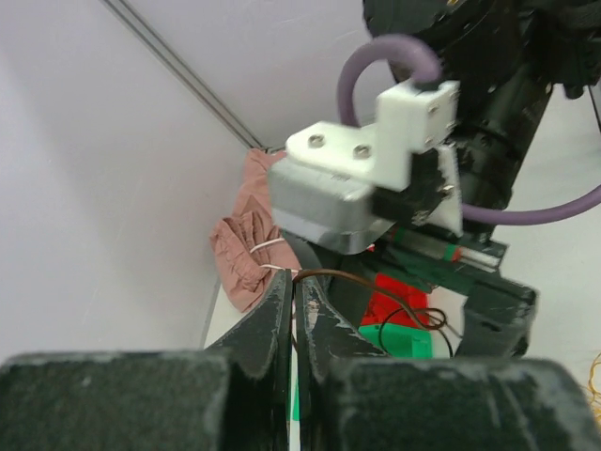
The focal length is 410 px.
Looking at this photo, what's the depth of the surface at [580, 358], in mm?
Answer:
About 468 mm.
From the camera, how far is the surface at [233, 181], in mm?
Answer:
About 1012 mm.
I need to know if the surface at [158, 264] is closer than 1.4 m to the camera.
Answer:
Yes.
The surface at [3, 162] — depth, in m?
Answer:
About 0.593 m.
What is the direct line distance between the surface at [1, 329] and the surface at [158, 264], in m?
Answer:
About 0.278 m.
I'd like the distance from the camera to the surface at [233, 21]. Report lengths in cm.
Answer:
About 79.7 cm.
